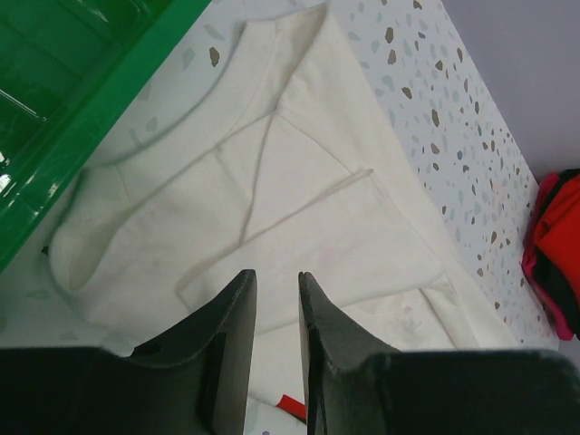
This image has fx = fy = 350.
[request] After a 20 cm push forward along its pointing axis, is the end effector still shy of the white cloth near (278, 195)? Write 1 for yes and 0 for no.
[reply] 0
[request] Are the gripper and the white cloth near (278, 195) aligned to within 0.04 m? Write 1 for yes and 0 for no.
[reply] 0
